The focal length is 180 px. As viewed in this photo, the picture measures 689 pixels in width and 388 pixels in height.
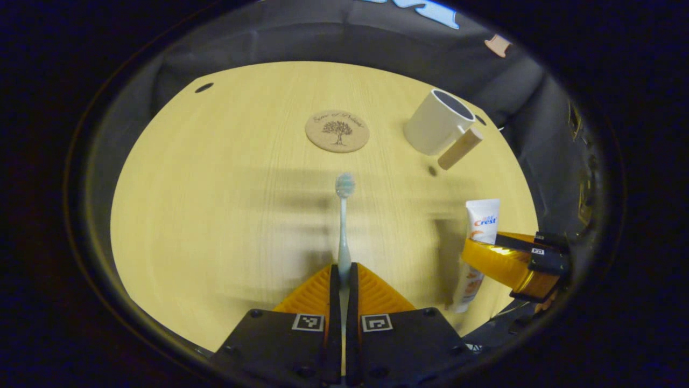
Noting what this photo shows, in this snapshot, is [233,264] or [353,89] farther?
[353,89]

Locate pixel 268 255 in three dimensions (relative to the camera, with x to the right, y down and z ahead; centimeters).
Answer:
(-7.6, 6.4, 15.0)

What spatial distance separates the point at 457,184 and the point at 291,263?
27.9 cm

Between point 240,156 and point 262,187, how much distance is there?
0.063 m

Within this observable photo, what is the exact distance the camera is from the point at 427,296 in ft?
0.539

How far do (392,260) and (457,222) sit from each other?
0.419 feet

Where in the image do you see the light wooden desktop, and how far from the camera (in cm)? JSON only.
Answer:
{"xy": [226, 216], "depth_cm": 15.4}

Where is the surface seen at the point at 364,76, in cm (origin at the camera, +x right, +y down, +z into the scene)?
(5.1, -36.8, 35.1)

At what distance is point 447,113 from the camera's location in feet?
0.574

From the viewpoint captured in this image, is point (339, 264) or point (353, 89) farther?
point (353, 89)

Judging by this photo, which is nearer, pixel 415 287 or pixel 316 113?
pixel 415 287

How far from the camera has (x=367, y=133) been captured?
0.793 feet

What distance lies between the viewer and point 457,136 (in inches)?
7.49

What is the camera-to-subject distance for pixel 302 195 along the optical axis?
0.603 feet

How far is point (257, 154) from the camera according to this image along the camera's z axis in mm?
192

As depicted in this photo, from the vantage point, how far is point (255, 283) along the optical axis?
13.5cm

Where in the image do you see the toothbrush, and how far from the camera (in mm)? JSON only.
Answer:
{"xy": [343, 226], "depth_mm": 144}

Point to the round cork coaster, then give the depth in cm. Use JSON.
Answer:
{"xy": [337, 131], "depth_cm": 23.1}

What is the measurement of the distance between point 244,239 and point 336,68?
20.17 inches

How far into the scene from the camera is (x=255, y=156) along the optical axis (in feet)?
0.622
